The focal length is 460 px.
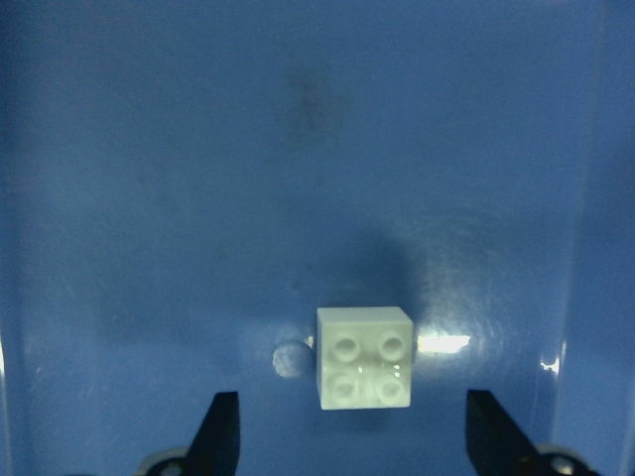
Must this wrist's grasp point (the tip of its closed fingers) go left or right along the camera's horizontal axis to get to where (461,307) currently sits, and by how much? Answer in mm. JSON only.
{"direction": "right", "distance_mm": 44}

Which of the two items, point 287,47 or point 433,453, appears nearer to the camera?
point 287,47

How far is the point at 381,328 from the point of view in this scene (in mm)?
162

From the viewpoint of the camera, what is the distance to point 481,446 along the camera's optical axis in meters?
0.137

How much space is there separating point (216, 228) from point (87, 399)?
83 mm

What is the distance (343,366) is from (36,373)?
4.57 inches

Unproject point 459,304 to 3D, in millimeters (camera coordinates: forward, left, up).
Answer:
(184, -55, -27)

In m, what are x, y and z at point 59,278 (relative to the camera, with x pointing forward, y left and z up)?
(0.168, 0.097, -0.015)

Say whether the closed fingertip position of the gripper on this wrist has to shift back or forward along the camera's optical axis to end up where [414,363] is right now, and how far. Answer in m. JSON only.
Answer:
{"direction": "forward", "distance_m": 0.025}

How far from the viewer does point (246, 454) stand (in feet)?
0.608

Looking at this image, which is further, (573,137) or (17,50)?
(573,137)

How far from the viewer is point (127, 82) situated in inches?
6.33

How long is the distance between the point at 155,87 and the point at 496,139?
127 millimetres

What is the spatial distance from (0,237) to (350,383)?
13.6 cm

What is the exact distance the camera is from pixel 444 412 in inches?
7.49

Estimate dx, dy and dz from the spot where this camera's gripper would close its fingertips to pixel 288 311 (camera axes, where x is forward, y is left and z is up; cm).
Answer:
(1.7, 2.5, 3.0)

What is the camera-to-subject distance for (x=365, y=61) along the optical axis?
16.7 centimetres

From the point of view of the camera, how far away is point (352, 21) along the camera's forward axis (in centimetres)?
16.4

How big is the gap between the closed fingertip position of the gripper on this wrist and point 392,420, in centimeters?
3.8

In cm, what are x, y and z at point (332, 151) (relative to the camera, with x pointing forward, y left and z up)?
(17.0, -0.4, 3.2)

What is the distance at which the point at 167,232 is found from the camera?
0.169 m

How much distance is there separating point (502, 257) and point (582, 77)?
74 millimetres

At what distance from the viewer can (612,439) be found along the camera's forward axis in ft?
0.564

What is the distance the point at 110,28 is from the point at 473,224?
0.150 m
